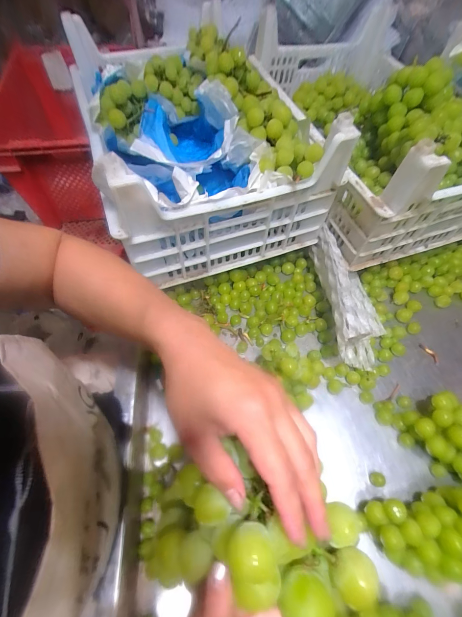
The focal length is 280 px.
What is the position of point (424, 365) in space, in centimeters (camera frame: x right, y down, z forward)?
(38.0, 11.2, 54.9)

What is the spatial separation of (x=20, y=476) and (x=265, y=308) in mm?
461

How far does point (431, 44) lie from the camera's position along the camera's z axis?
76.9 cm

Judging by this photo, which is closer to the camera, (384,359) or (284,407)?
(284,407)

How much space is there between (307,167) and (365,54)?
67.1 centimetres

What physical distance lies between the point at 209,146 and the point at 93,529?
0.745 metres

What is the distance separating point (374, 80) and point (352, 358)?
78.4cm

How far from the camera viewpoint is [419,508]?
0.396 m

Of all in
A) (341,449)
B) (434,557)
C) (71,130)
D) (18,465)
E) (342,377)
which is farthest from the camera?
(71,130)

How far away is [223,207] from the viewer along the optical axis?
42.0cm

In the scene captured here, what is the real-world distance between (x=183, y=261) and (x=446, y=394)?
0.498 meters

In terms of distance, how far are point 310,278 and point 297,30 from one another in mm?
833

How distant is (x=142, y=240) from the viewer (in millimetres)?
433

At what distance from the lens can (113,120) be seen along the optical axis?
574mm

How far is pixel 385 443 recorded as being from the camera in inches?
18.64

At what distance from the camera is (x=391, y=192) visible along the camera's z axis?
0.416 metres

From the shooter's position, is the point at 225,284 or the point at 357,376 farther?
the point at 225,284

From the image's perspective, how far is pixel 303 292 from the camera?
0.608m

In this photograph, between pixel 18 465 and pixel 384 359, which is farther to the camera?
pixel 384 359

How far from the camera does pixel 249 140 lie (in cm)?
47.6

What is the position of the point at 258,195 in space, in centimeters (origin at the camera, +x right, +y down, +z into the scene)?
(4.3, -17.3, 42.9)

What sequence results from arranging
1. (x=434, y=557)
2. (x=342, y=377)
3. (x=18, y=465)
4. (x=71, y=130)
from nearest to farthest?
1. (x=18, y=465)
2. (x=434, y=557)
3. (x=342, y=377)
4. (x=71, y=130)

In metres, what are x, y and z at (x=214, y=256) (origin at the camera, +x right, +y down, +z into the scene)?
(-0.030, -0.095, 0.504)
